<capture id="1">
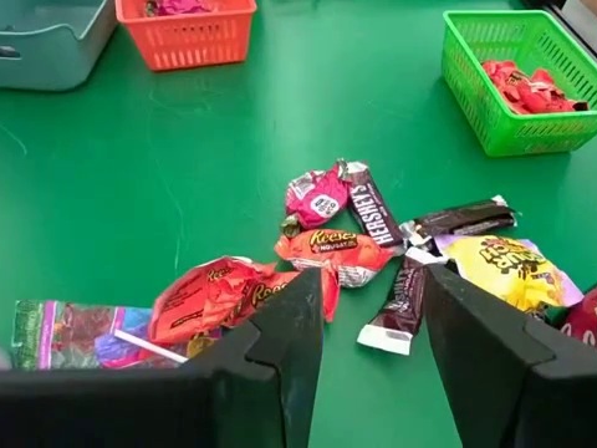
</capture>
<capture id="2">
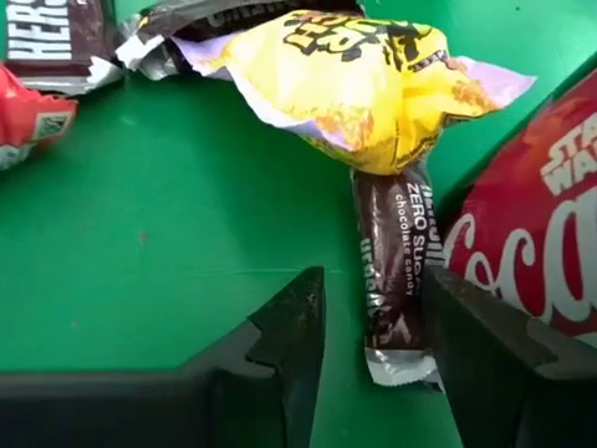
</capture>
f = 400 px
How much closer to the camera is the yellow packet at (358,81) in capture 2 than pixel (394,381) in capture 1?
13.6 cm
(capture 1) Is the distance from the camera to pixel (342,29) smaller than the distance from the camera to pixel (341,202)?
No
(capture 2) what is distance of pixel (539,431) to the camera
5.3 cm
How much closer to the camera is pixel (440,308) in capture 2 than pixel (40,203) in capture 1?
20.7 cm
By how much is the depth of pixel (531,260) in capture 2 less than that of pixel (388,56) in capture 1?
34.2 cm
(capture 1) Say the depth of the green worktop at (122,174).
31.2 cm
